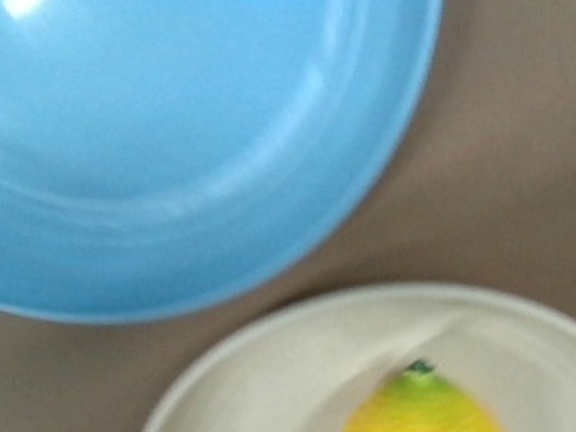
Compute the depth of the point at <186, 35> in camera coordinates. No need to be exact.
~20 cm
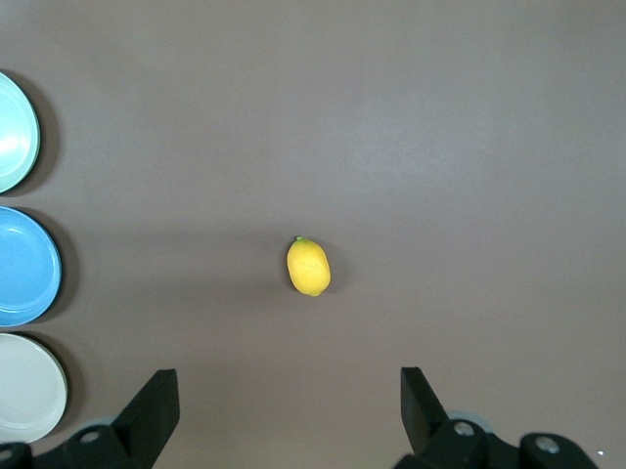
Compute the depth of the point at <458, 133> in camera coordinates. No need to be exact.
~57 cm
